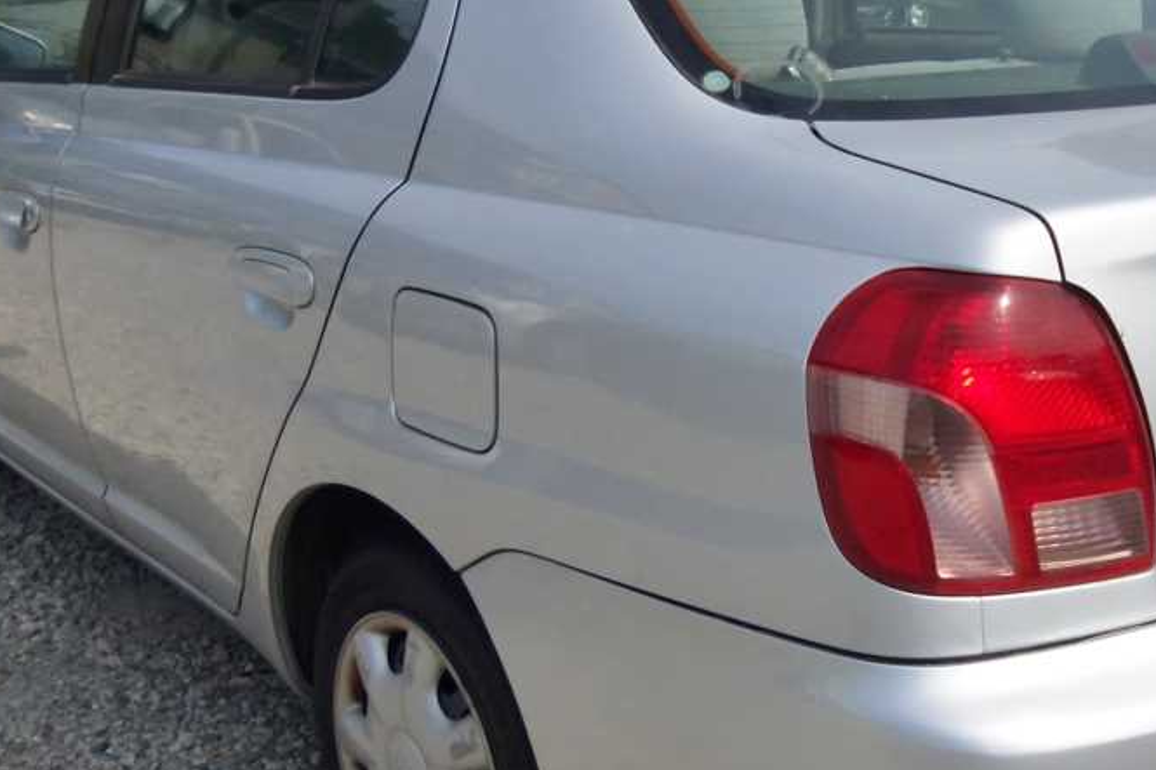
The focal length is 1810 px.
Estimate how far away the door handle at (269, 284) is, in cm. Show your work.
Edge pixels: (233, 258), (315, 296)
True span: about 11.2 cm
Span in pixels = sqrt((315 - 233)^2 + (296 - 258)^2) = 90 px
Distance = focal length * true span / span in pixels = 1810 * 11.2 / 90 = 225.2 cm
